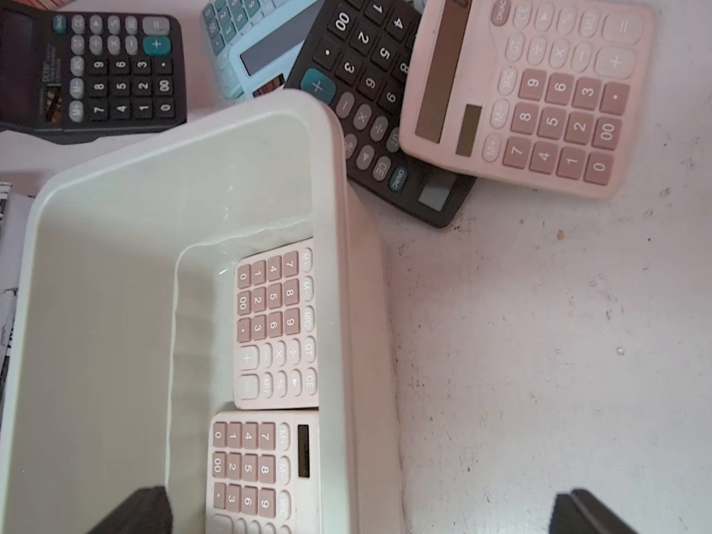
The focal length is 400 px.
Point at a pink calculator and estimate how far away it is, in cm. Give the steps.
Position in the image: (527, 73)
Edge pixels: (412, 61), (641, 107)
Size in the image = √((641 - 412)² + (107 - 61)²) = 234 px
Real size ≈ 15.1 cm
Depth = focal length · real size / size in the image = 400 · 15.1 / 234 = 25.8 cm
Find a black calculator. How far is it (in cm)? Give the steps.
Position in the image: (81, 76)
Edge pixels: (75, 143), (90, 12)
Size in the image = √((90 - 75)² + (143 - 12)²) = 132 px
Real size ≈ 9.8 cm
Depth = focal length · real size / size in the image = 400 · 9.8 / 132 = 29.7 cm
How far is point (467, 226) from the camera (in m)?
0.29
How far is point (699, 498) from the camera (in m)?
0.22
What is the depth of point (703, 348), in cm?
23.1
